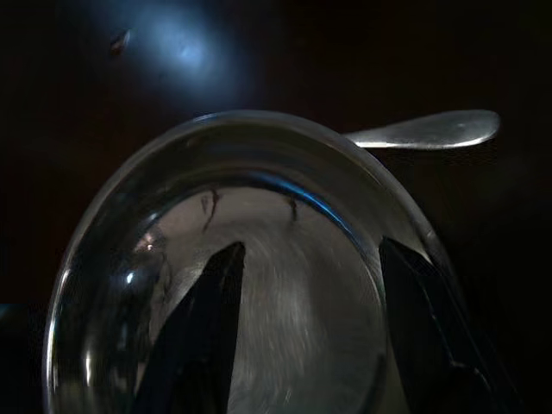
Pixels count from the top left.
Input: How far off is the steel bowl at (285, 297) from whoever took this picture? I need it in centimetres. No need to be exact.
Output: 14 cm.
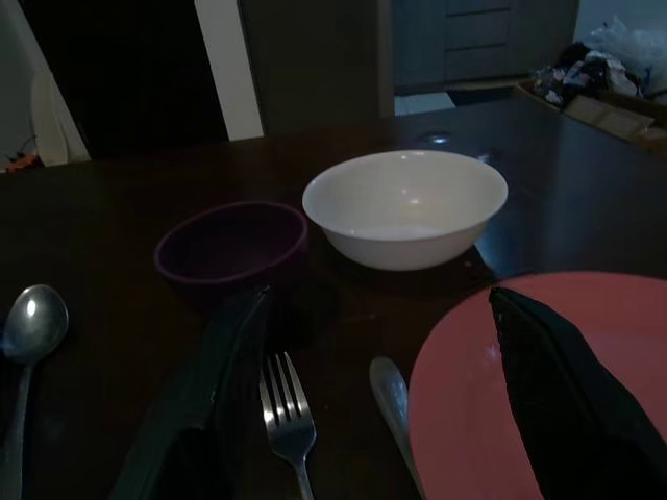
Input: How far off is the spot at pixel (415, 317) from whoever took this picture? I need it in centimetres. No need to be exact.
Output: 28 cm.
